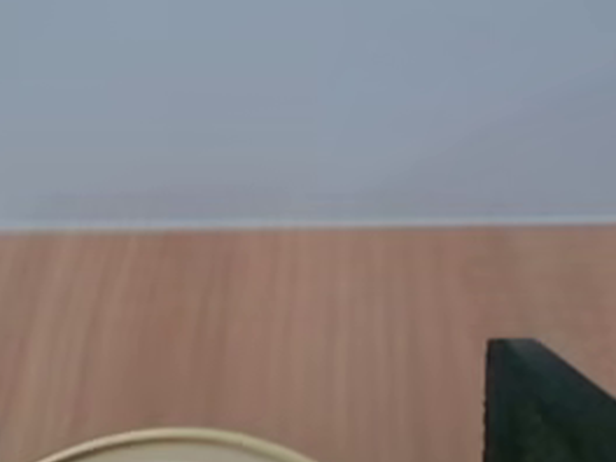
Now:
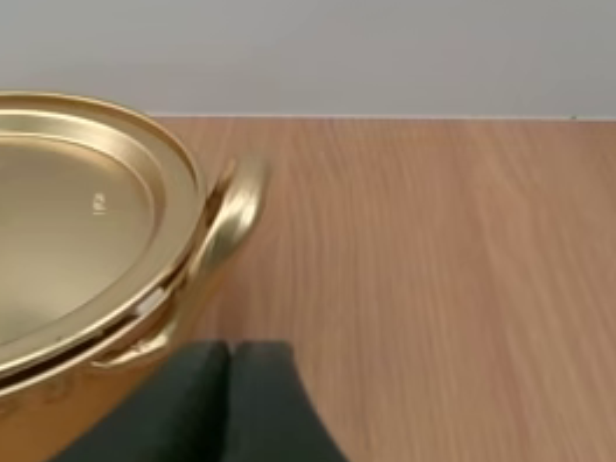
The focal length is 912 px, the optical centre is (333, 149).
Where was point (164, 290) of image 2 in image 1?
out of view
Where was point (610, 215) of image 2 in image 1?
out of view
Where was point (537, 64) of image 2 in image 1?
out of view
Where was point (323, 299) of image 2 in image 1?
out of view
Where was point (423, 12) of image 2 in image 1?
out of view
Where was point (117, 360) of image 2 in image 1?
out of view
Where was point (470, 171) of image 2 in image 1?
out of view
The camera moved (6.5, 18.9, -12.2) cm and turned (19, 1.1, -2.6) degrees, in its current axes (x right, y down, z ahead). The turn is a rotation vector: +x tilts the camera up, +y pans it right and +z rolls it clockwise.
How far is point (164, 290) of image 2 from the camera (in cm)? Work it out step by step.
Same point in image 1: out of view, so can't triangulate
Depth ≈ 25.7 cm
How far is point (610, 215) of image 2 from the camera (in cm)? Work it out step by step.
Same point in image 1: out of view, so can't triangulate
Depth ≈ 41.8 cm
